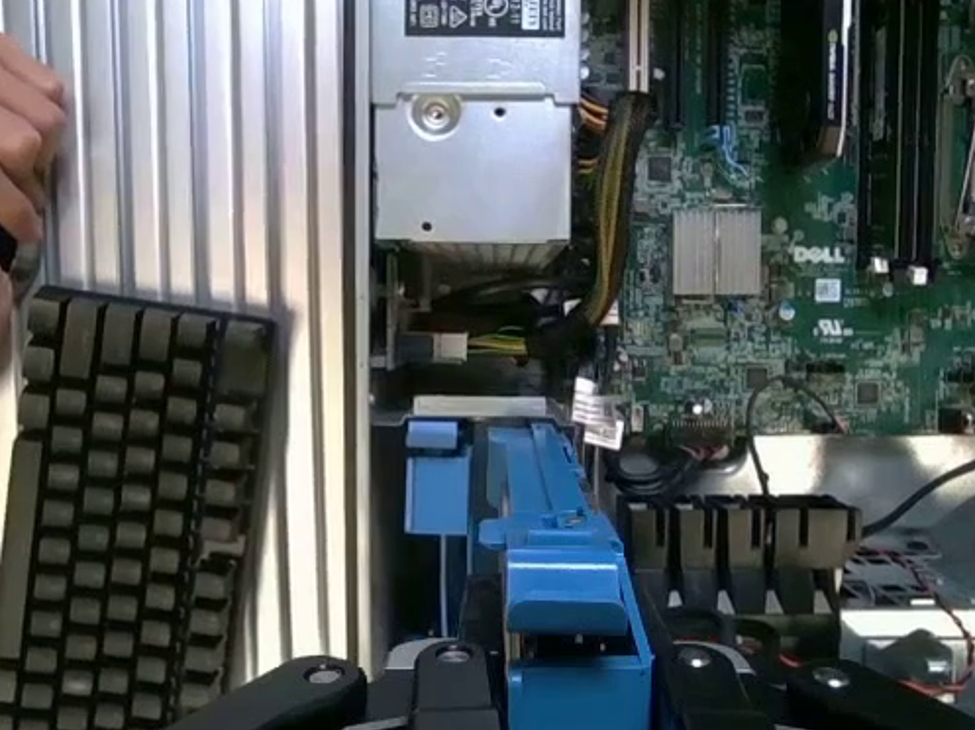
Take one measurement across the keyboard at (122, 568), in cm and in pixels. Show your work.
True size ~ 12.2 cm
Edges: (1, 553), (241, 583)
Apparent size = sqrt((241 - 1)**2 + (583 - 553)**2) = 242 px
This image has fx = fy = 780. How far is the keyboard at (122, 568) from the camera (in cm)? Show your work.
Depth = focal length * true size / apparent size = 780 * 12.2 / 242 = 39.3 cm
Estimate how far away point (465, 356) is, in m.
0.320
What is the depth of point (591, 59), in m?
0.389
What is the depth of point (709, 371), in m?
0.400
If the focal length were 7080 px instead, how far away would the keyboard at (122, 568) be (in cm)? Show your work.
Depth = focal length * true size / apparent size = 7080 * 12.2 / 242 = 356.9 cm
